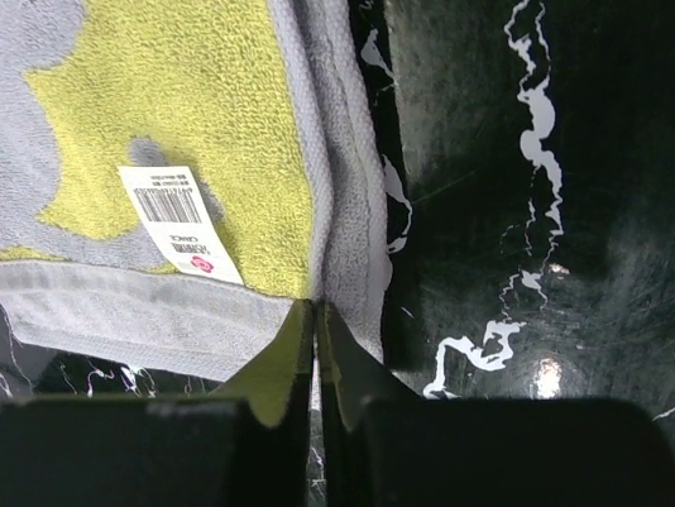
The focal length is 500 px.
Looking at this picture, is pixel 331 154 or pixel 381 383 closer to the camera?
pixel 381 383

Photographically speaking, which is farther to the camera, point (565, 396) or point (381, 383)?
point (565, 396)

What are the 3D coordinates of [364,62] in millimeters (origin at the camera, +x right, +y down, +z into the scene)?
(7, -47, 122)

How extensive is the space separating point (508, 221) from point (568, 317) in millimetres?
32

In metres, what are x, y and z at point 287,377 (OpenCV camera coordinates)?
(-0.009, 0.022, 0.088)

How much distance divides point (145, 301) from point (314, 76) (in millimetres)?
126

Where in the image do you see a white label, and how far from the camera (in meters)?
(177, 220), 0.164 meters

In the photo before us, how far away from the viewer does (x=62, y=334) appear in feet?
0.818

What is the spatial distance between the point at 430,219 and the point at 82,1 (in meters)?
0.115

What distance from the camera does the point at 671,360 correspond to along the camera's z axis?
0.421ft

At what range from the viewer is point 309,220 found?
0.474 feet

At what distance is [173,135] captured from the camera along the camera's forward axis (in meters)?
0.146

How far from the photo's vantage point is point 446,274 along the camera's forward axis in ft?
0.471

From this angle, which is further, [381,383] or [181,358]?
[181,358]

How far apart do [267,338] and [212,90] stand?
0.296 ft

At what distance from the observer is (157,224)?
0.169 m

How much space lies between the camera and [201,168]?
0.149 metres

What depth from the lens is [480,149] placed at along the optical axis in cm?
12.1
